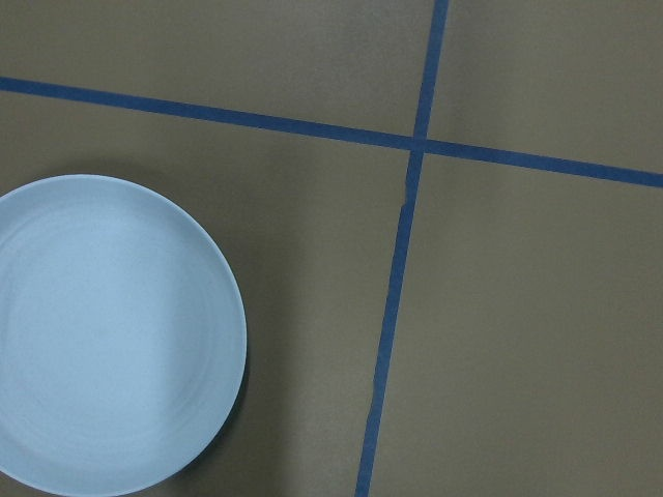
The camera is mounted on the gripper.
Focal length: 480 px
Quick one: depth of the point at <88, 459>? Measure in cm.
That's 34.9 centimeters.
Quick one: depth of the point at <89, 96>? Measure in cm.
35.4 centimeters from the camera.
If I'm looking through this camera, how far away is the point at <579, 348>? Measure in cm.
The depth is 35.5 centimeters.
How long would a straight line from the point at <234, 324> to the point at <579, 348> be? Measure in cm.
Best guess: 25.4 centimeters.
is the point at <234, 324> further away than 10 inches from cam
yes
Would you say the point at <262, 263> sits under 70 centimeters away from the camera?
yes
